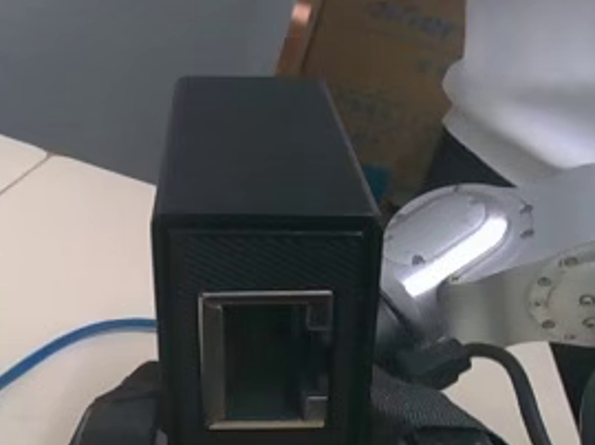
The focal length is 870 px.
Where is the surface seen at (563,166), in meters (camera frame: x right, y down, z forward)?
(0.191, -0.039, 0.669)

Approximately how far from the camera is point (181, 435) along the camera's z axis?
0.08 m

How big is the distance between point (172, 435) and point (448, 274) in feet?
0.84

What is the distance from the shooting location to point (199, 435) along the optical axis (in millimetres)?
79

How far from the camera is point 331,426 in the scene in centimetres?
8.0

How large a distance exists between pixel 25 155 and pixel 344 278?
60.5 cm

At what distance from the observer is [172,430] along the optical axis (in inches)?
3.09

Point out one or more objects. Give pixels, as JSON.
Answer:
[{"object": "thin bright-blue Ethernet cable", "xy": [3, 382]}]

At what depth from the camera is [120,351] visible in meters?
0.43

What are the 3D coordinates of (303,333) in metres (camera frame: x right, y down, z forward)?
(0.000, 0.010, 0.077)

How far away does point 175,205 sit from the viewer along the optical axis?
77 millimetres

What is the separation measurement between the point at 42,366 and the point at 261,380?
1.132 ft

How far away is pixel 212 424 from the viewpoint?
79 millimetres

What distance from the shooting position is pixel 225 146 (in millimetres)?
93

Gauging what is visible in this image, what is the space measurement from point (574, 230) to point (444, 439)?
0.838 ft
